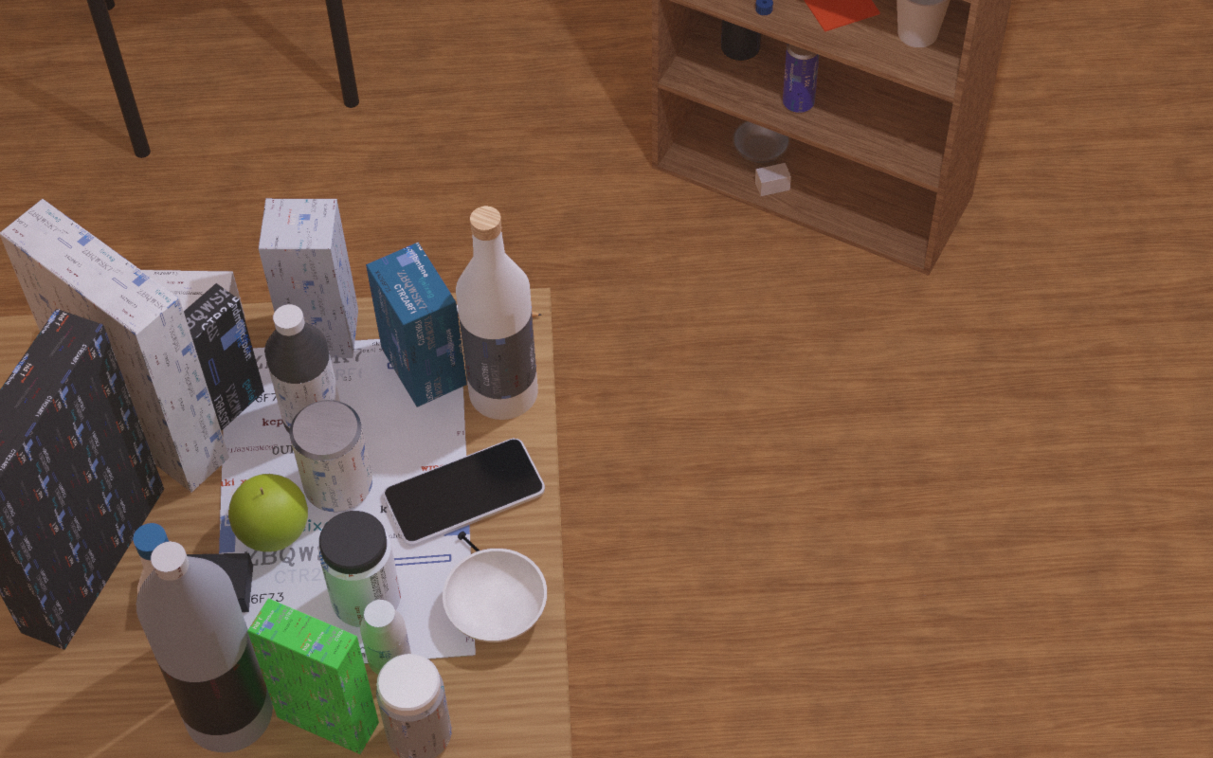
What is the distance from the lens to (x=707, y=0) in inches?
127.35

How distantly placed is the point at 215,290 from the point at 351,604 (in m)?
0.360

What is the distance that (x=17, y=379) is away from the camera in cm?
192.0

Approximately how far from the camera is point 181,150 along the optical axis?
11.974 feet

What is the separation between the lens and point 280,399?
218.2 centimetres

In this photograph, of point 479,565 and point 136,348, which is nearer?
point 136,348

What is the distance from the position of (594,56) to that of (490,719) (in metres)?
1.954

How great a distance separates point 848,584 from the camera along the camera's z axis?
3.131 metres

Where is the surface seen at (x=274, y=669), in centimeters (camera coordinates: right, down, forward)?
(-31.3, 27.4, 194.3)

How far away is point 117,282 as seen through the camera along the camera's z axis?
6.545ft

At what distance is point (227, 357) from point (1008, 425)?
5.019 feet

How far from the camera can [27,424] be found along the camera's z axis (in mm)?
1891

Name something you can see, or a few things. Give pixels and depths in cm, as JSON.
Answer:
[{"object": "jar", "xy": [413, 707], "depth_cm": 192.3}, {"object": "bowl", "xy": [495, 595], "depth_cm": 211.5}]

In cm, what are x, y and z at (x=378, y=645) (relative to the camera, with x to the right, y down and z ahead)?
(-22.3, 26.1, 201.6)

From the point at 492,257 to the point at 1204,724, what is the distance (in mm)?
1496

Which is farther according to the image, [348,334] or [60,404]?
[348,334]

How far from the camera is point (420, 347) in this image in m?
2.172

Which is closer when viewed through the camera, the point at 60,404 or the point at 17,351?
the point at 60,404
